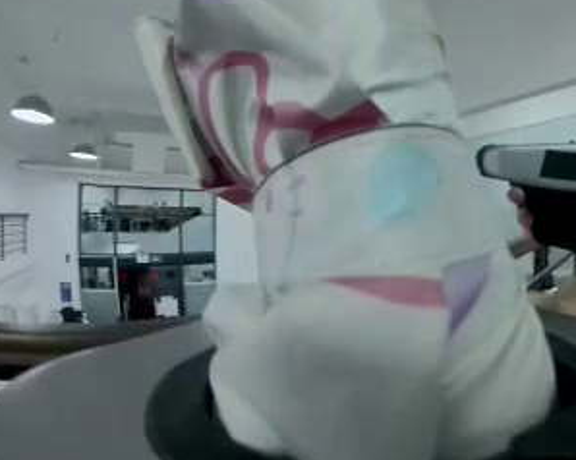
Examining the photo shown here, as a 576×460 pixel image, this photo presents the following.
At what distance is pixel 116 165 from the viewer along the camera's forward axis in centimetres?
575.8

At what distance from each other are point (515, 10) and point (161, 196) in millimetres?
7261

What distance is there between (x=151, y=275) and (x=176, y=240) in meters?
0.932

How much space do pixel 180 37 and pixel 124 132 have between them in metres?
6.339

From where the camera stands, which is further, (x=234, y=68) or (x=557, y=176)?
(x=557, y=176)

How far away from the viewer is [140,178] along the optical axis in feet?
20.153

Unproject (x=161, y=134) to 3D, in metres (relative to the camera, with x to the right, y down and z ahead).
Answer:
(-2.636, -1.799, 5.858)

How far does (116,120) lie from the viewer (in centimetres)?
511.6

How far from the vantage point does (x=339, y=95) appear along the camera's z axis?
0.058m

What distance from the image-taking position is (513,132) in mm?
3450

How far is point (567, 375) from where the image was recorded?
41 mm

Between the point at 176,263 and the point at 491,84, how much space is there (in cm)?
694.3

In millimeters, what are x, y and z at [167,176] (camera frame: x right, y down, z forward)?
(-2608, -1039, 6383)

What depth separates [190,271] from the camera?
23.213 feet

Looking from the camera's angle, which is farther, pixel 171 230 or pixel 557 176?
pixel 171 230

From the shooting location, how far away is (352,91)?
0.057 m

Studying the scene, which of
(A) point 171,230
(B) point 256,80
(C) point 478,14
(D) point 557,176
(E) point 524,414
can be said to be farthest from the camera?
(A) point 171,230

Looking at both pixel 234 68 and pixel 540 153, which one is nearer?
pixel 234 68

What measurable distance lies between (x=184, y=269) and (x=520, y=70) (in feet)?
23.747

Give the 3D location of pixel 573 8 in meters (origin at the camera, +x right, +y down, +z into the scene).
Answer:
(2.411, -1.897, 1.237)

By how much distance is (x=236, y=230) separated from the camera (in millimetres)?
7441

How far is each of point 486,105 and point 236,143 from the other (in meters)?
3.197

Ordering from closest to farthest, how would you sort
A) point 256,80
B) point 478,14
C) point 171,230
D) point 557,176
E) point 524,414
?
point 524,414 < point 256,80 < point 557,176 < point 478,14 < point 171,230
